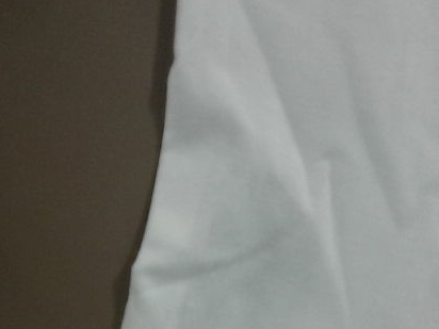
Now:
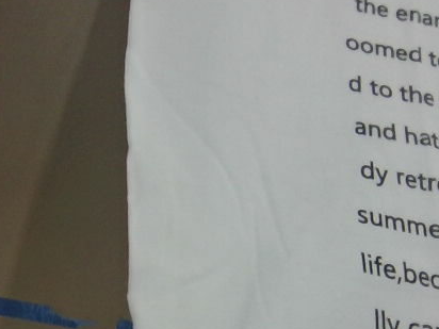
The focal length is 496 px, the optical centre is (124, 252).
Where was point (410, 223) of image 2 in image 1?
out of view
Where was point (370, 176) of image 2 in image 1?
out of view
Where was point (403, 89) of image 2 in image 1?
out of view
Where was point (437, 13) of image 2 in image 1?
out of view
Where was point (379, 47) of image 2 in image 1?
out of view
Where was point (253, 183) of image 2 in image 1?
out of view
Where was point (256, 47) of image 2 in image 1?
out of view
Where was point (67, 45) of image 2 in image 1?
out of view
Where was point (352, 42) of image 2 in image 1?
out of view
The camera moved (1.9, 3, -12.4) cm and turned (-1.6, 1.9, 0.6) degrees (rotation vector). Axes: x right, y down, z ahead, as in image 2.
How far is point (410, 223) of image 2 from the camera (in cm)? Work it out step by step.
Same point in image 1: out of view, so can't triangulate
Depth by eye: about 23.0 cm
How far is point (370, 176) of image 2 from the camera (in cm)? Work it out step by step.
Same point in image 1: out of view, so can't triangulate
Depth by eye: about 23.0 cm
